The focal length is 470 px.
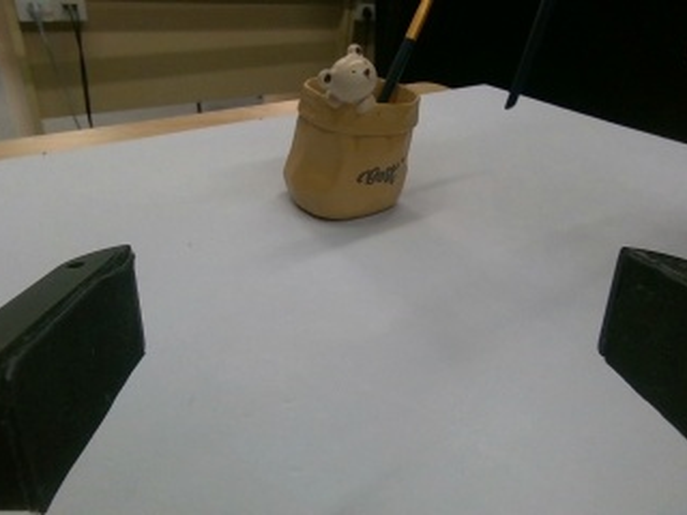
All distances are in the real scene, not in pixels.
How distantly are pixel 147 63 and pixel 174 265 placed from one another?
1.464m

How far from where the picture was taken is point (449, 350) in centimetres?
22.1

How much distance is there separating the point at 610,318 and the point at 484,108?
0.543 metres

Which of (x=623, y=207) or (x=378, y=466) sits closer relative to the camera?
(x=378, y=466)

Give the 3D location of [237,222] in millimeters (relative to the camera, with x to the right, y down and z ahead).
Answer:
(-69, -23, 297)

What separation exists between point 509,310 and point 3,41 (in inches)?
64.87

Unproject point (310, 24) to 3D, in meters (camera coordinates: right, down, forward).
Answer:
(-0.128, -0.882, 1.754)

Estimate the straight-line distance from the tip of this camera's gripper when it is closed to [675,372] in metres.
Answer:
0.063

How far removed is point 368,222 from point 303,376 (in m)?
0.144

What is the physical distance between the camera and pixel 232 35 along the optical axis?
1591mm

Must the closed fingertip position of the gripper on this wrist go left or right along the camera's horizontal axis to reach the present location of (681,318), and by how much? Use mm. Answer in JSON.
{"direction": "right", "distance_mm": 51}

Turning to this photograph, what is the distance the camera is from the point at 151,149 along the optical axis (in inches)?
14.96

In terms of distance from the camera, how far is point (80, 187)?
0.313 metres

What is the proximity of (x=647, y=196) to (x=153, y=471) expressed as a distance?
0.429 meters

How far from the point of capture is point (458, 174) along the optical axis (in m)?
0.403

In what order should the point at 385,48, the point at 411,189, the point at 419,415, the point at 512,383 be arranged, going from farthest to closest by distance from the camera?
the point at 385,48 > the point at 411,189 > the point at 512,383 > the point at 419,415

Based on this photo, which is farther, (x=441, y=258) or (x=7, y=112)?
(x=7, y=112)

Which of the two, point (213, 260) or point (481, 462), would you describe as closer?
point (481, 462)

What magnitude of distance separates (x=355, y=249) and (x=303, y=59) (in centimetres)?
172.0

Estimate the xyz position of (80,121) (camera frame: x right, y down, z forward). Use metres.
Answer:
(-0.822, -0.426, 1.411)

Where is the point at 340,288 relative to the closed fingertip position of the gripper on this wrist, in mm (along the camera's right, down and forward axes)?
(-7, 15, 140)

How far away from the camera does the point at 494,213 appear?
35.0cm

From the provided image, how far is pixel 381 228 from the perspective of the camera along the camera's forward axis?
311 millimetres

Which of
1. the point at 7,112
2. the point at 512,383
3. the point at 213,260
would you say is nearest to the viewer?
the point at 512,383

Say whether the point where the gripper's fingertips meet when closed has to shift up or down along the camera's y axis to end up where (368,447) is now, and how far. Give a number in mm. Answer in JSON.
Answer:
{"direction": "down", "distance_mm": 68}

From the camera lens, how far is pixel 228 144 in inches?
15.98

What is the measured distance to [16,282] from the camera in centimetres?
22.4
